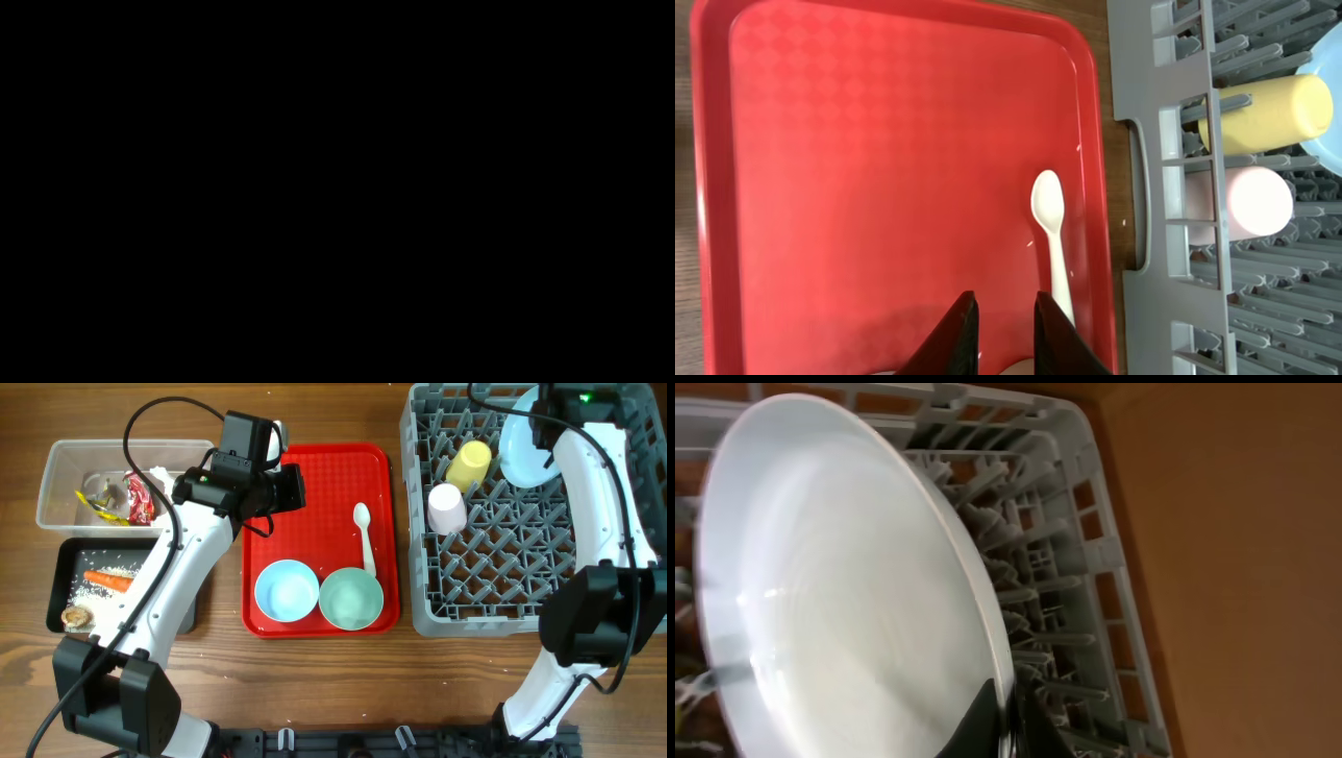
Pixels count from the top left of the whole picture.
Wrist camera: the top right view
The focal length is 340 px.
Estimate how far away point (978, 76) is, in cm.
28.8
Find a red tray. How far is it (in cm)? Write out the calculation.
Location: (863, 157)
Opposite edges: (696, 188), (1104, 188)
Size in pixels = 1104 - 696 = 408 px
Physical size ≈ 29.9 cm
Depth = focal length × physical size / size in pixels = 340 × 29.9 / 408 = 24.9 cm
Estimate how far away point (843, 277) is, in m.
0.240
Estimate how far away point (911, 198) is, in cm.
26.0
